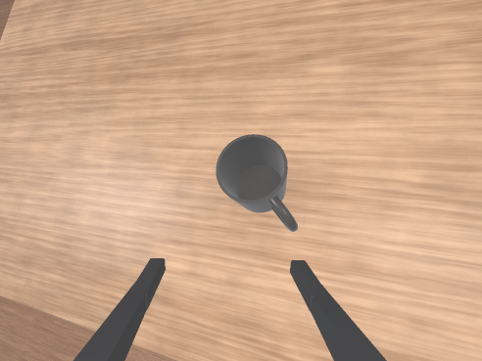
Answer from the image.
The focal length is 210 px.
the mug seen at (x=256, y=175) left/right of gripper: Right.
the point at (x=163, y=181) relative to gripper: 0.10 meters to the left, 0.01 meters up and 0.21 meters forward.
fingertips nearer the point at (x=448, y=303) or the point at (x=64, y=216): The point at (x=448, y=303).
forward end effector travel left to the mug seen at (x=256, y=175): 0.17 meters.
